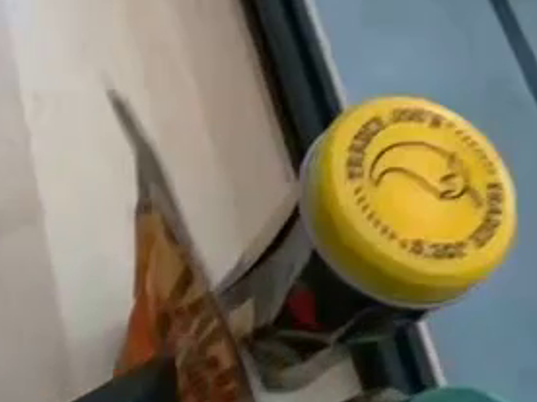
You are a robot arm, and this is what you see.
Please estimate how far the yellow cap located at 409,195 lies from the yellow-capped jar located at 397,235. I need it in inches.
0.4 in
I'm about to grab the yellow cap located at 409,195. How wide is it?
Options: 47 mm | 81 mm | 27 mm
47 mm
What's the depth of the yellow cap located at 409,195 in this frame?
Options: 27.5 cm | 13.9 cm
13.9 cm
